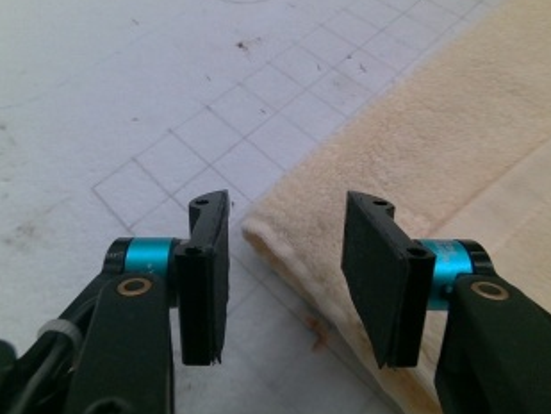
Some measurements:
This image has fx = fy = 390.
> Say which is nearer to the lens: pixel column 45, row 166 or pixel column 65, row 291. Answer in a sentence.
In the depth comparison of pixel column 45, row 166 and pixel column 65, row 291, the closer one is pixel column 65, row 291.
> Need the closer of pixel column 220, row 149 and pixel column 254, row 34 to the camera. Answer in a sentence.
Looking at pixel column 220, row 149 and pixel column 254, row 34, what sits nearer the lens is pixel column 220, row 149.
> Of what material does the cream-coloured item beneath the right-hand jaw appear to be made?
Terry cloth fabric
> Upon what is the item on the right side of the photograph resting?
It is resting on a white surface marked with a grid of lines.
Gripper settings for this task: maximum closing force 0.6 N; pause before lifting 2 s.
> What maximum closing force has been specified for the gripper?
0.6 N
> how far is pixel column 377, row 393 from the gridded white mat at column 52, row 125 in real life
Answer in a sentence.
The 3D distance between the gridded white mat at column 52, row 125 and pixel column 377, row 393 comes to 156mm.
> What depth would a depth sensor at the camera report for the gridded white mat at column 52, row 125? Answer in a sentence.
The distance from the camera to the gridded white mat at column 52, row 125 comes out to 155mm.
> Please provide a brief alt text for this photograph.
Robot gripper above a beige towel
